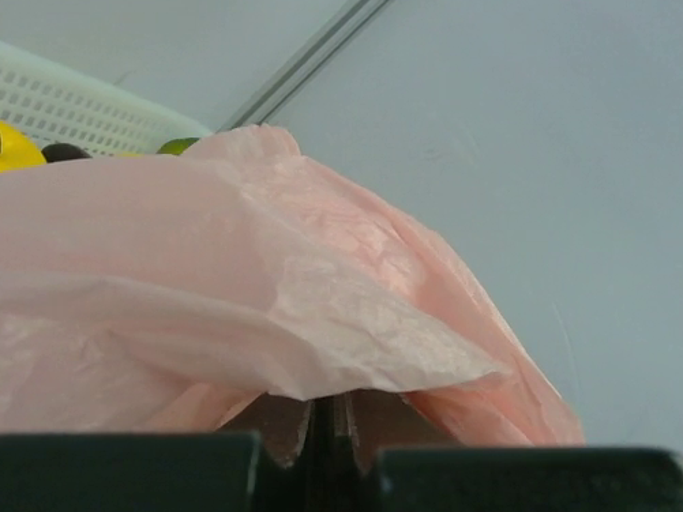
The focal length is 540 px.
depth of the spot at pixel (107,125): 474 mm.
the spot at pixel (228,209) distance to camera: 146 mm.
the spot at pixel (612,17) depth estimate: 616 mm.
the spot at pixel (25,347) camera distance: 146 mm.
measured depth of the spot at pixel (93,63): 515 mm.
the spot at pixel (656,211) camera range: 601 mm.
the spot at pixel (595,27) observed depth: 621 mm.
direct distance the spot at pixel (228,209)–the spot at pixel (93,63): 458 mm.
